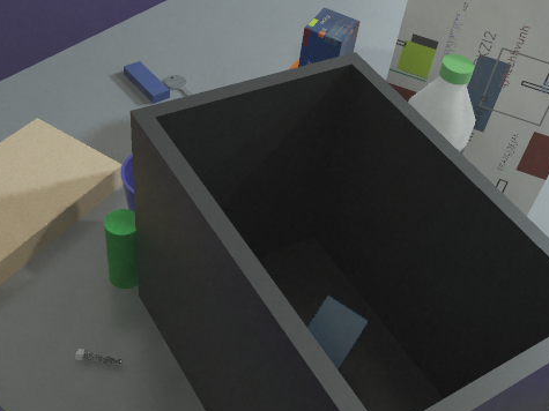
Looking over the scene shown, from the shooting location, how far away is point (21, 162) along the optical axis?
2.430 ft

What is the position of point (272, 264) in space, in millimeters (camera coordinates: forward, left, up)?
(717, 2, -59)

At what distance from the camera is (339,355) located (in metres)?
0.584

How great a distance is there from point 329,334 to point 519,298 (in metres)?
0.159

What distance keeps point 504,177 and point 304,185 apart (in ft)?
0.819

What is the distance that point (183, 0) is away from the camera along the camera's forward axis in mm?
1035

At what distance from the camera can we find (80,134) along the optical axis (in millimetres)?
821

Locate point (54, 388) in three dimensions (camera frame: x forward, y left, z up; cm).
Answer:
(60.7, 18.0, -15.1)

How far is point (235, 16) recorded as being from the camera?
1.022m

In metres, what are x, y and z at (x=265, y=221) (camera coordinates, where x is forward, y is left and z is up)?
(0.682, 0.008, -0.015)

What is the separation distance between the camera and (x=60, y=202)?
2.327ft

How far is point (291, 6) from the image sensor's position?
1059 millimetres

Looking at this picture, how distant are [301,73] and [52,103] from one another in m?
0.391

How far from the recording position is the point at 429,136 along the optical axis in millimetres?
539

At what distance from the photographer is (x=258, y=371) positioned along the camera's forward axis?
1.519 feet
